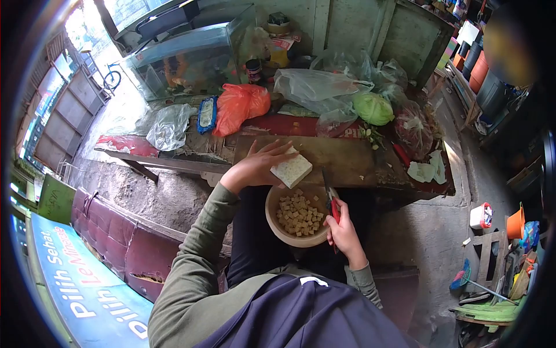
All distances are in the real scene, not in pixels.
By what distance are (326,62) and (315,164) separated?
1.662 feet

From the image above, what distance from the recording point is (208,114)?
556mm

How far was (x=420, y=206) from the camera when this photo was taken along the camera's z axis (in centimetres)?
110.5

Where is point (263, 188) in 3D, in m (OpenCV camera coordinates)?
(-0.063, 0.038, 0.569)

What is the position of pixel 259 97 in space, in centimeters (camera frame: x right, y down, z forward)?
(-7.3, -24.5, 50.9)

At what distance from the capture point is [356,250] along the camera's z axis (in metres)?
0.342

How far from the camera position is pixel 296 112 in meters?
0.603

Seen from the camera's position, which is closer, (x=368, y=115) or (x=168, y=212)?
(x=368, y=115)

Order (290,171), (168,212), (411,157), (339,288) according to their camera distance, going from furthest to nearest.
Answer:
1. (168,212)
2. (411,157)
3. (290,171)
4. (339,288)

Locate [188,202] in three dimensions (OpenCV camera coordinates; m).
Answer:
(-0.711, 0.192, 1.185)

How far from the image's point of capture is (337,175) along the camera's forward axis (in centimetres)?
47.7

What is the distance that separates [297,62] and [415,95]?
0.636 metres

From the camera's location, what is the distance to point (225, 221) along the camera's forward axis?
0.370 m

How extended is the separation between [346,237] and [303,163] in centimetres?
21.5

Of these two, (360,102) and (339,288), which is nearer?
(339,288)

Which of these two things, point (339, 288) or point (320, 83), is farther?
point (320, 83)

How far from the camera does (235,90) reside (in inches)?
19.70

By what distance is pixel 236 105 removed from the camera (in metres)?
0.512

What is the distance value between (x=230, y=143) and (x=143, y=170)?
1.033 meters

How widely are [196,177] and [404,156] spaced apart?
4.298 ft

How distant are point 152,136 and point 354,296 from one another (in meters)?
0.819

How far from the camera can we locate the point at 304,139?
0.528 metres

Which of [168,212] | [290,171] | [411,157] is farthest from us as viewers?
[168,212]
